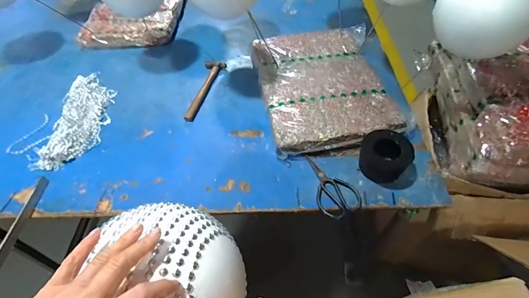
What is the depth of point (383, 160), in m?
0.670
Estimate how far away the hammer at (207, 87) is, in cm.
95.9
